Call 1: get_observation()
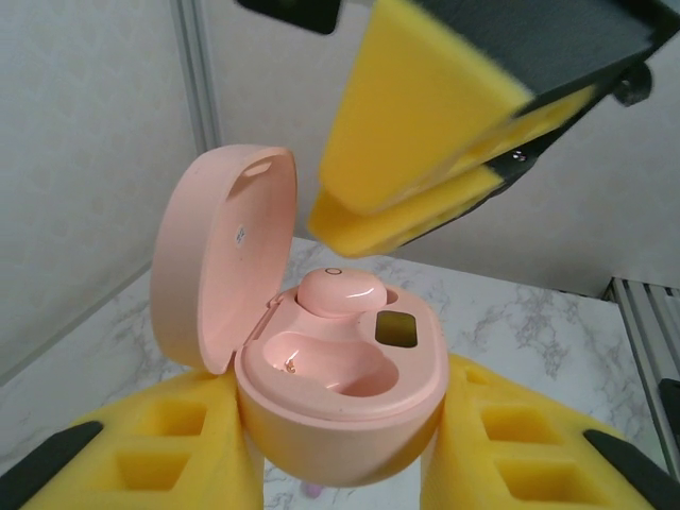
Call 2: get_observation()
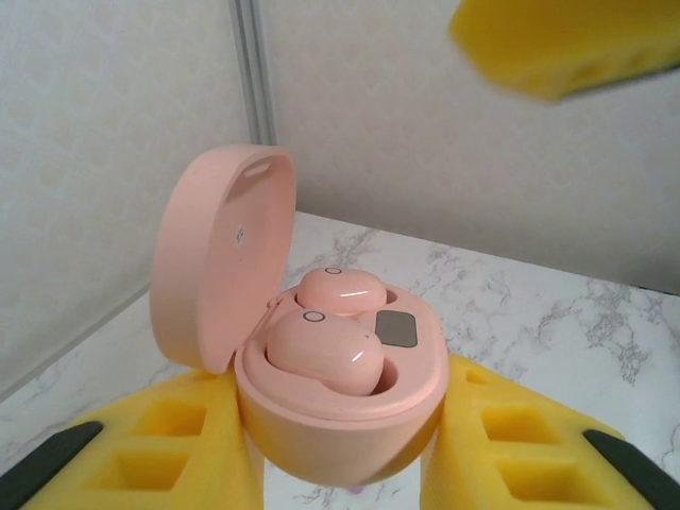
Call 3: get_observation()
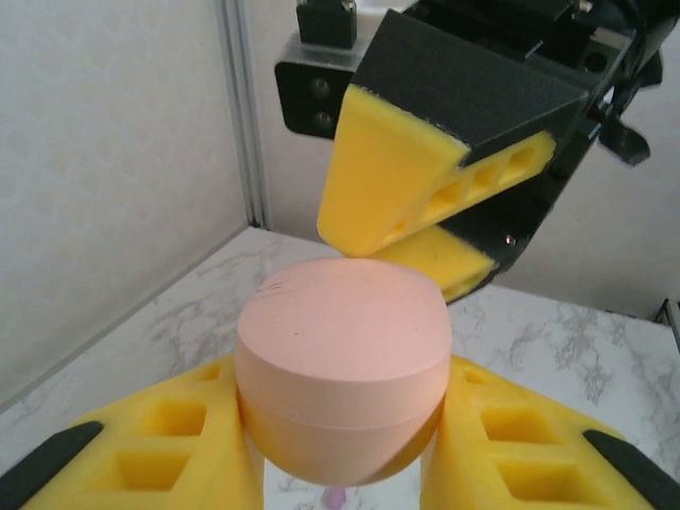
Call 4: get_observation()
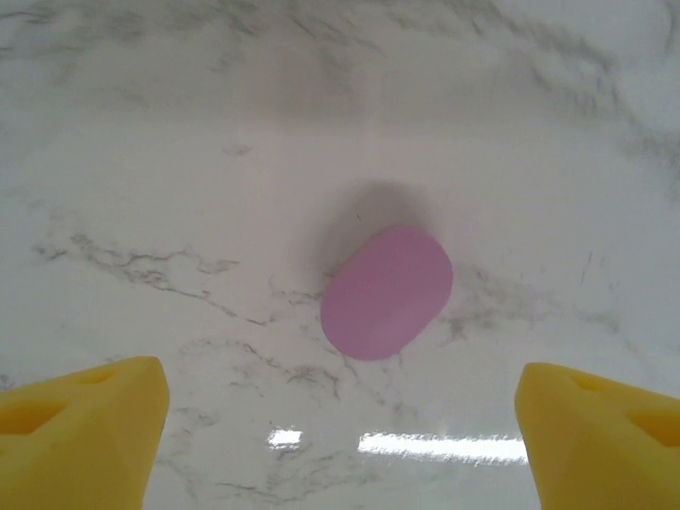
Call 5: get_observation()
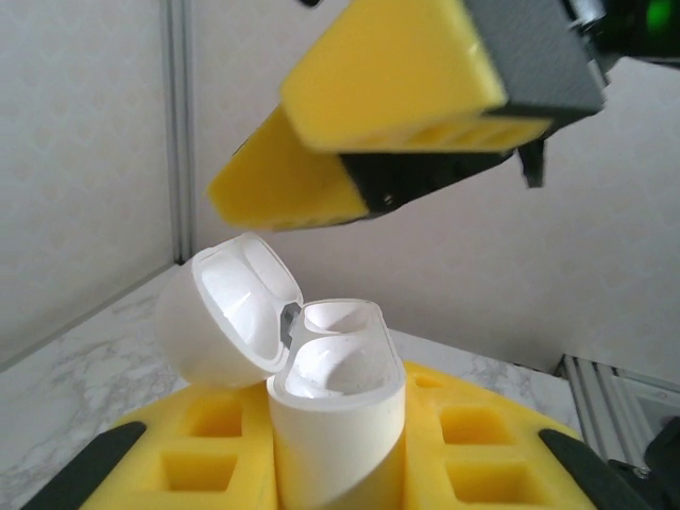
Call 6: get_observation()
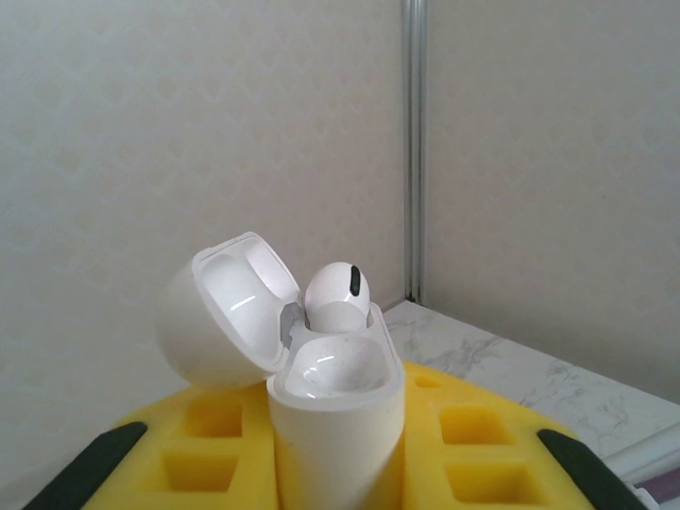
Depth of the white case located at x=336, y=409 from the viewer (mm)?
Approx. 57 millimeters.
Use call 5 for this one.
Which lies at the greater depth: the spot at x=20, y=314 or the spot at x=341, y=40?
The spot at x=20, y=314.
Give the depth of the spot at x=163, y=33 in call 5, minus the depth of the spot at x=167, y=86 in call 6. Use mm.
144 millimeters.
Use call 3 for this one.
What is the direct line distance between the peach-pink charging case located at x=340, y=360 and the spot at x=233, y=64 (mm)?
Approx. 761 millimeters.
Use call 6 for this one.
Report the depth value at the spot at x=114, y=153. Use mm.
Approx. 500 millimeters.
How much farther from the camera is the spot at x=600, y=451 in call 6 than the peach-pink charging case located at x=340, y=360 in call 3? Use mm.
479 millimeters.
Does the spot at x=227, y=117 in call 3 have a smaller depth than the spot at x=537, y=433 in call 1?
No.
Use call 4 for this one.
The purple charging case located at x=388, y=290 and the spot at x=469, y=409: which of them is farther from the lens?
The spot at x=469, y=409.
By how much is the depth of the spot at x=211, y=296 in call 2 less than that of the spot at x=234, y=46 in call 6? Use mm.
501 millimeters.
